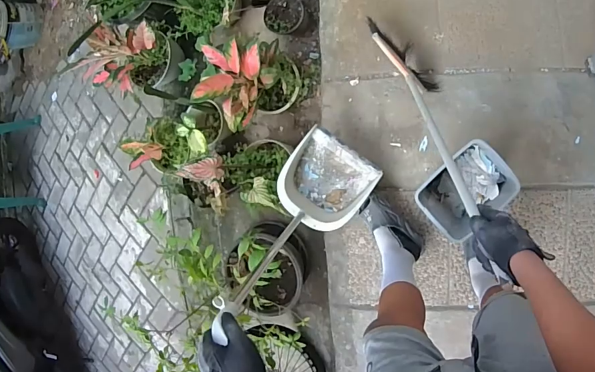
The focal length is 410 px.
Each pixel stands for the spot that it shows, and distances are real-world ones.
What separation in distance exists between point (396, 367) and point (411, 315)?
0.223 meters

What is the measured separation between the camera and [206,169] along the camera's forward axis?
46.79 inches

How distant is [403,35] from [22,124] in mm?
2320

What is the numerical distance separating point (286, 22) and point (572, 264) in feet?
4.223

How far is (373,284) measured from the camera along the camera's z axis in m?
1.364

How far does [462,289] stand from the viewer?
4.142ft

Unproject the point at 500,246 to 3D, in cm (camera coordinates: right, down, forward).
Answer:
(27.4, 8.3, 50.6)

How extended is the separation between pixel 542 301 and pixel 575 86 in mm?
949

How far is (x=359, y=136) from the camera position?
1.325 m

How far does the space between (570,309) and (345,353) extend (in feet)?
3.836

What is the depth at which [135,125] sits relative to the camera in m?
1.789

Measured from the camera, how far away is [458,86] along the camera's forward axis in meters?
1.209

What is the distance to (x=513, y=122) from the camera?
1.148 m

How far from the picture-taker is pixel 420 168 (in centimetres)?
126.7

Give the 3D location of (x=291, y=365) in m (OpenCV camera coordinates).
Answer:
(-0.045, 0.717, 1.550)

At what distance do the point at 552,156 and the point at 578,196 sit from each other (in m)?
0.160

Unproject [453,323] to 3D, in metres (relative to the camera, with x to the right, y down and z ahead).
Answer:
(0.524, 0.474, 1.281)

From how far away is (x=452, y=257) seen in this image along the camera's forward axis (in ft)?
4.186
